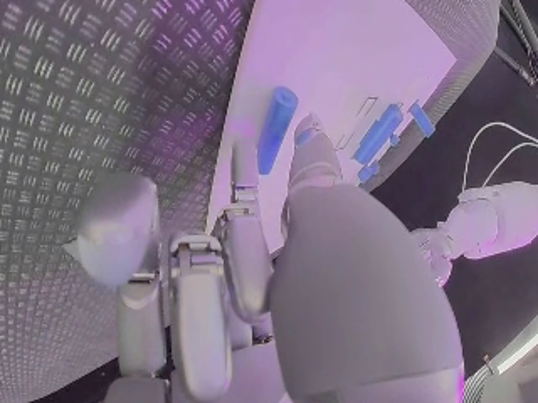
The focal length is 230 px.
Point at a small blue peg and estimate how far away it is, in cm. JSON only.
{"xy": [278, 130], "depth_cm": 12.5}
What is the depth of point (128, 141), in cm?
9.0
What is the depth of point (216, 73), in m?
0.097
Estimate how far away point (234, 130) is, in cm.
12.5
